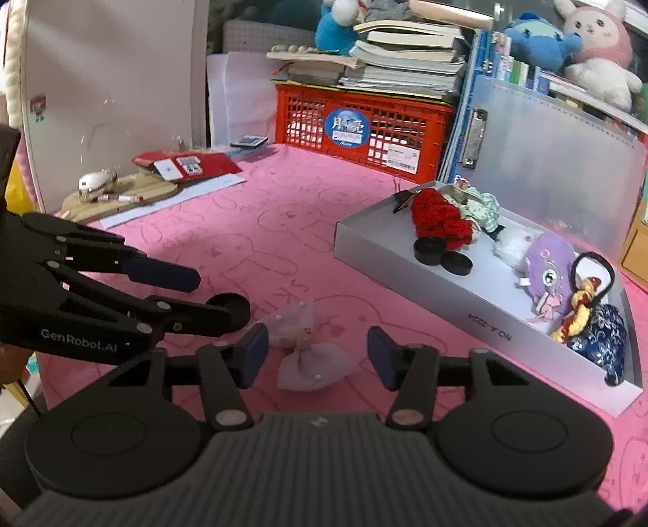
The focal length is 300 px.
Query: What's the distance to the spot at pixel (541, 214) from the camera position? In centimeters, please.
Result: It's about 37.4 centimeters away.
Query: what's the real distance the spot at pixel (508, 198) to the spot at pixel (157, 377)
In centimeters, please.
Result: Best guess: 48.9 centimeters.
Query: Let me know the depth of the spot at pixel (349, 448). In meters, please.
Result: 0.047 meters or so.
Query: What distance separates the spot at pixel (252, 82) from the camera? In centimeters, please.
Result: Roughly 53.8 centimeters from the viewpoint.
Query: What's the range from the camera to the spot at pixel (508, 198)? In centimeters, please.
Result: About 39.9 centimeters.
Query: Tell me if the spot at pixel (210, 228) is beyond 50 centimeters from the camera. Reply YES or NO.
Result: NO
